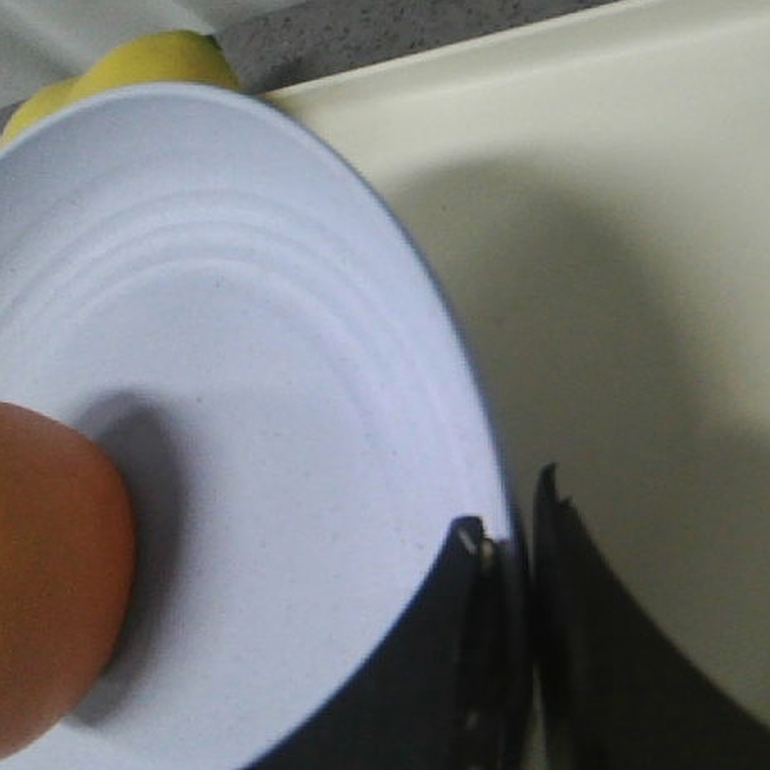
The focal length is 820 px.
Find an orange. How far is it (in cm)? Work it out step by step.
Position in the image: (40, 587)
Opposite edges: (53, 421), (53, 725)
Span in pixels = 725 - 421 = 304 px
Real span ~ 6.2 cm
Depth = focal length * real span / span in pixels = 820 * 6.2 / 304 = 16.7 cm
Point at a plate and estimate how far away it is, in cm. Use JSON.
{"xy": [239, 405], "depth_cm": 17.5}
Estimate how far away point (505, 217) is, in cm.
23.6
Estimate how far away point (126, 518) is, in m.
0.183
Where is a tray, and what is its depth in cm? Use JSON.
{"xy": [673, 269], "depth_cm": 20.0}
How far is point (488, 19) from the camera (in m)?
0.275
